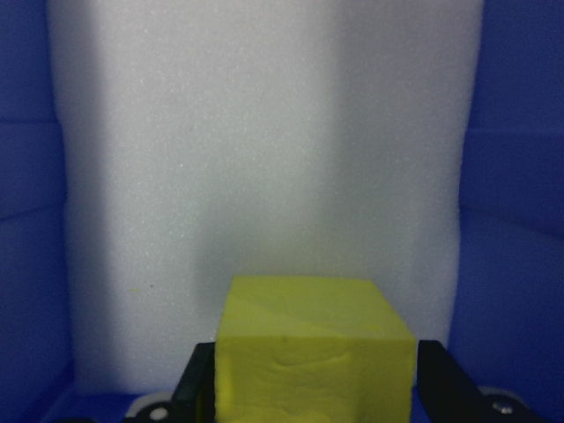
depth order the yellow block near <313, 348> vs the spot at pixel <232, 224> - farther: spot at pixel <232, 224>
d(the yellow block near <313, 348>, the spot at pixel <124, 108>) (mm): 119
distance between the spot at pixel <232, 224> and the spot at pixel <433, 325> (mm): 102
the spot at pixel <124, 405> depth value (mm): 181
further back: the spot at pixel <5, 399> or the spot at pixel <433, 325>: spot at pixel <433, 325>
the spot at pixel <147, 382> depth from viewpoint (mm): 185
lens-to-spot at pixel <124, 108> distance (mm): 165
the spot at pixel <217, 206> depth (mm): 173
